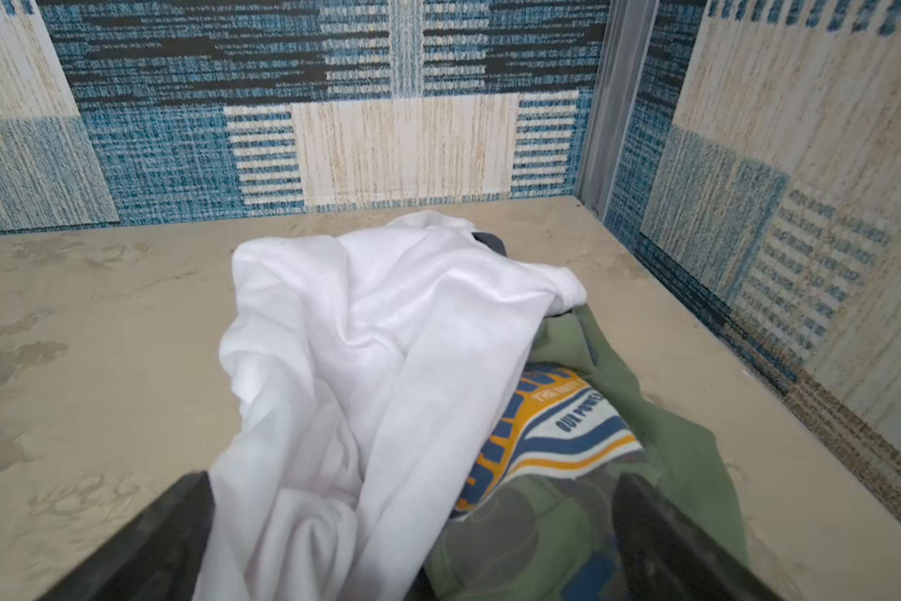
[INFO] fingertip-to-olive-green garment at (522,562) displacement (centimetres; use signs: + is right and up and forward): [3, -3, 0]
[INFO] fingers to the white garment at (375,347) forward along the tool axis (centimetres): 11
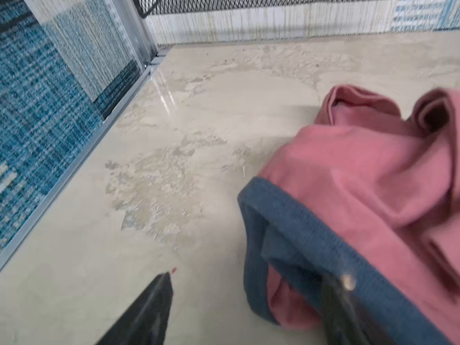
[INFO] fingertip-to-cloth at (436,205) displacement (centimetres; positive means right and up and forward): [8, 3, 2]
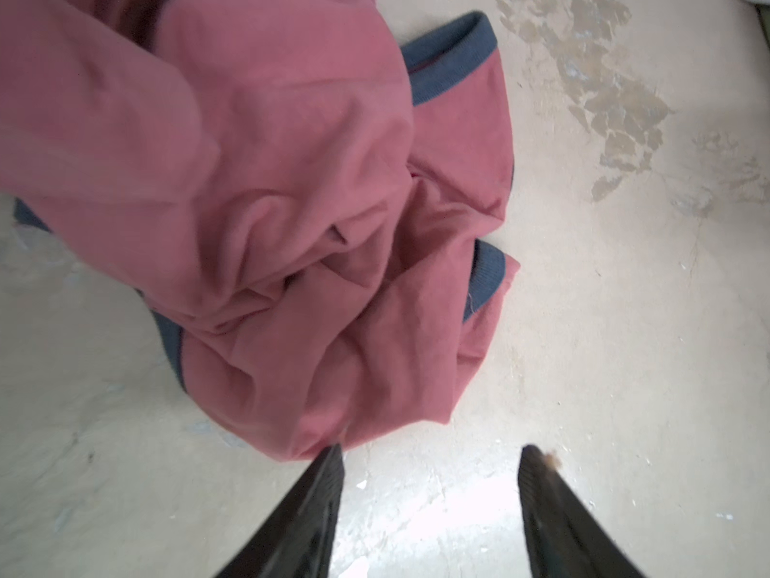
[INFO] fingertip-to-cloth at (231,167) displacement (centimetres; positive means right and up and forward): [-7, 7, 6]
